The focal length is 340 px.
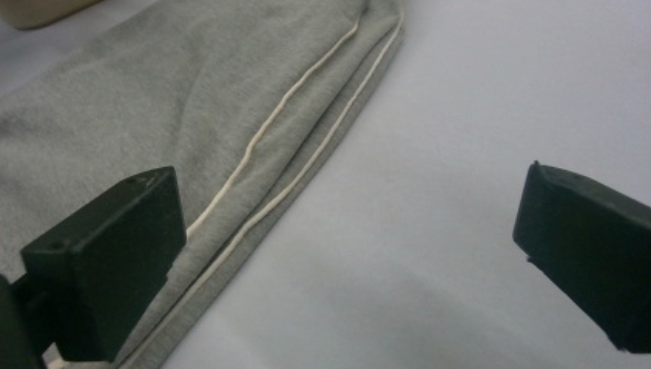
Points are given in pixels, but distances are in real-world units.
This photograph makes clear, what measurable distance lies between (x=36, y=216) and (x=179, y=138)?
3.26 inches

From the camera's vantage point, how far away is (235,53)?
22.0 cm

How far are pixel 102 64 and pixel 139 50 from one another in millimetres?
31

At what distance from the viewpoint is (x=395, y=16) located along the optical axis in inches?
9.27

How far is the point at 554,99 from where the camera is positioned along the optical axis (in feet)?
0.613

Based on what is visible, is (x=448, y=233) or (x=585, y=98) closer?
(x=448, y=233)

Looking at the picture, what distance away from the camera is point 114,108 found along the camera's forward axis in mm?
228

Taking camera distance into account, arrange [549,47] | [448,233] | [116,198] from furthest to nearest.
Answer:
[549,47], [448,233], [116,198]

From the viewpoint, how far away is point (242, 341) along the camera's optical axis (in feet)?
0.410

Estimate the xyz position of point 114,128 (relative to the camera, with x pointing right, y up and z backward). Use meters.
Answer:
(-0.136, 0.036, -0.214)

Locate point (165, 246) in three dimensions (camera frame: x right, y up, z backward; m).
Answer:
(-0.038, -0.015, -0.078)

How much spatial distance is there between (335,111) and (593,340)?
0.503 feet

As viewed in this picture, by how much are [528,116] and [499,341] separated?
0.124 metres

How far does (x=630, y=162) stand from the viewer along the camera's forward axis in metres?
0.155

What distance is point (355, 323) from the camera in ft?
0.408

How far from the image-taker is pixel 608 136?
0.546 ft

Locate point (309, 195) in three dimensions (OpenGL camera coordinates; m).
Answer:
(-0.008, -0.005, -0.164)

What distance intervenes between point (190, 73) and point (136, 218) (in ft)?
0.651

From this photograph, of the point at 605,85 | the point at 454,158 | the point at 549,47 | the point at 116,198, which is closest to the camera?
the point at 116,198

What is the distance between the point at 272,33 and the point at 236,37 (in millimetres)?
25

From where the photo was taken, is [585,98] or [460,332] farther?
[585,98]

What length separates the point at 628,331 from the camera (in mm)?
63

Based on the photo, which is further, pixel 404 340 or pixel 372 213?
pixel 372 213
